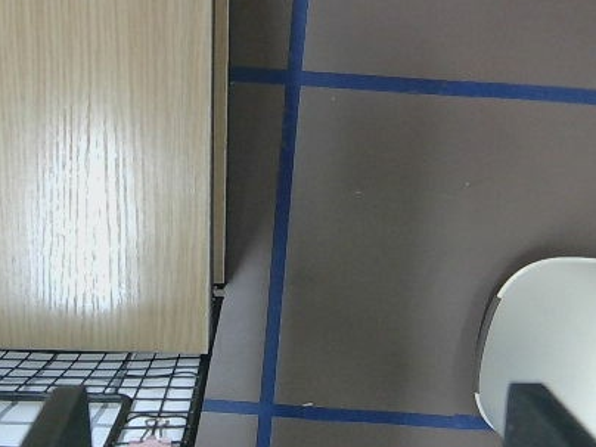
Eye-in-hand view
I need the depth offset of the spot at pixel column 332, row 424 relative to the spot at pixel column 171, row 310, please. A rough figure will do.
Something like 7 centimetres.
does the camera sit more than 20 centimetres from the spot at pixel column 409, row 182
yes
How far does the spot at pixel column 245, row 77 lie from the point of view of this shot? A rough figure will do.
It's about 46 centimetres away.
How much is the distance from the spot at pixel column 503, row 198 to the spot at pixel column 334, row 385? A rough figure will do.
About 18 centimetres apart.
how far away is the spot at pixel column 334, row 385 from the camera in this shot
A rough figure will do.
I'd say 49 centimetres.
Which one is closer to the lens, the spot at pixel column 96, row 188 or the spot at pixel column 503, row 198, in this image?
The spot at pixel column 96, row 188.
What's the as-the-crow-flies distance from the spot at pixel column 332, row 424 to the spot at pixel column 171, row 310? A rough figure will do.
Close to 15 centimetres.
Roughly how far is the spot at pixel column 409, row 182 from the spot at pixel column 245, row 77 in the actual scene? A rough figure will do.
Best guess: 13 centimetres.
